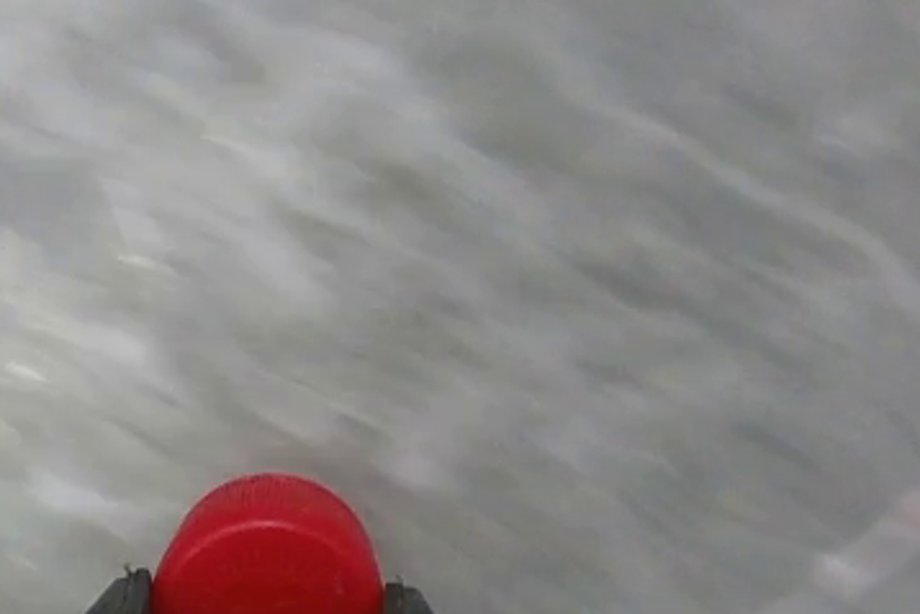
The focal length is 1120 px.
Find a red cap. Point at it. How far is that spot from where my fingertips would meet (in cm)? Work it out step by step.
Where the fingertips would meet: at (269, 608), depth ≈ 14.9 cm
Red cap: at (265, 602), depth ≈ 13.6 cm
Forward = object depth − fingertip depth = 13.6 − 14.9 = -1.3 cm
Right of the fingertips ≈ 0.0 cm
Down from the fingertips ≈ -0.2 cm
Straight-line distance = √(forward² + right² + down²) = √((-1.3)² + 0.0² + (-0.2)²) = 1.3 cm
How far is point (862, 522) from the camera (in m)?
0.158
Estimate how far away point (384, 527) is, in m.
0.162
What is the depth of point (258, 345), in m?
0.155
